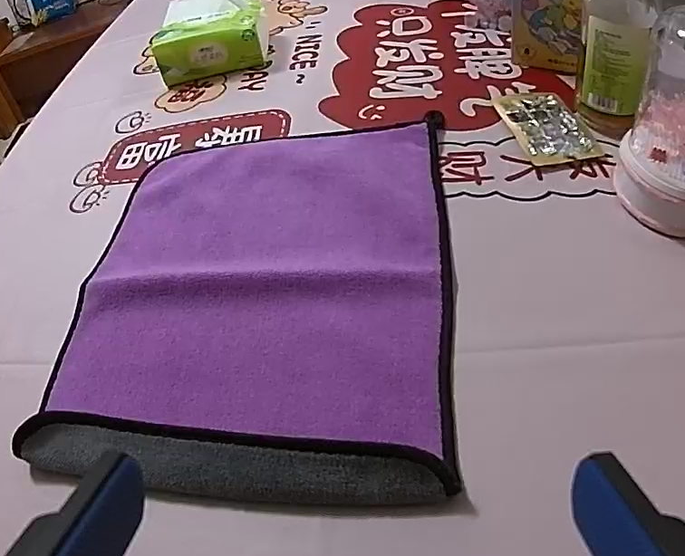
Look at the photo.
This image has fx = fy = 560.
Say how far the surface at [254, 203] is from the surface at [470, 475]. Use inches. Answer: 11.4 inches
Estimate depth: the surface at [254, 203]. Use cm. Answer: 47.3 centimetres
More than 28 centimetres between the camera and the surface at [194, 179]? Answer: yes
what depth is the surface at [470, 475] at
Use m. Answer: 0.302 metres
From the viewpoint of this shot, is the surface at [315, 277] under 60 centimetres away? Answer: yes
